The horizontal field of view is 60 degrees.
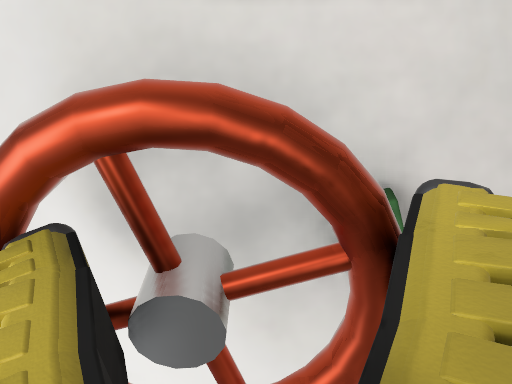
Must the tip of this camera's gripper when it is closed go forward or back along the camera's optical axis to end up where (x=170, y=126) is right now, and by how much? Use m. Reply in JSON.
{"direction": "back", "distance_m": 0.021}

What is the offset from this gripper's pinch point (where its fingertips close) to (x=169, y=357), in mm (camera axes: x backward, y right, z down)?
(-3, -21, 25)

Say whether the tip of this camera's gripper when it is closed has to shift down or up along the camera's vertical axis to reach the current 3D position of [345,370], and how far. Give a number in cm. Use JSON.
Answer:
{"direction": "down", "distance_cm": 3.3}

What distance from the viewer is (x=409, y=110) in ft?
0.651

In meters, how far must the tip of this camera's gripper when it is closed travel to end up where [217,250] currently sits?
0.019

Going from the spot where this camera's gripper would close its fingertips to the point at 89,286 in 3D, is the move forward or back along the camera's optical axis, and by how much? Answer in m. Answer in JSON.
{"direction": "back", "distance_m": 0.022}

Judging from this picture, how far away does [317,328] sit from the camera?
0.260 meters

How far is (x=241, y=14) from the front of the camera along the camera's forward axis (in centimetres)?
18.2

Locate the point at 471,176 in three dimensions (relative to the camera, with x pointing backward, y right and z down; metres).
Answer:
(-0.213, 0.103, -0.007)

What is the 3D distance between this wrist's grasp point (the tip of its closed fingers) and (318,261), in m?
0.019

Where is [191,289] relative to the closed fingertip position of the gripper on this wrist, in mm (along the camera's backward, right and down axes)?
(3, -14, 6)

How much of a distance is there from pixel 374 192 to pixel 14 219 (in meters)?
0.089

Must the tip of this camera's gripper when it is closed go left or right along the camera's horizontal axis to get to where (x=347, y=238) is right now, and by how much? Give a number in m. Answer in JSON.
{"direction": "right", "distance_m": 0.025}

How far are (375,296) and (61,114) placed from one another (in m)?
0.089

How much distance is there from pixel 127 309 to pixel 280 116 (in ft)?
0.236

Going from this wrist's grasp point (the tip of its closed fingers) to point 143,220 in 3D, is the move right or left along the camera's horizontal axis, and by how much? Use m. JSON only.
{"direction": "left", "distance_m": 0.026}

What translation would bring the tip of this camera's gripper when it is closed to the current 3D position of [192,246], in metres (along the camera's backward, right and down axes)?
(-0.012, -0.016, -0.003)

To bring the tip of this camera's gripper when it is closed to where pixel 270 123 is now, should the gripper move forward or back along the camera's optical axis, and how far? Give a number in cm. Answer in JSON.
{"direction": "back", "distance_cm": 2.0}

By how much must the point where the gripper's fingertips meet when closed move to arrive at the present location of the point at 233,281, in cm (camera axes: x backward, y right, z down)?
(-0.5, -0.4, 0.5)

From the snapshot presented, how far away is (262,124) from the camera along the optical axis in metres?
0.097
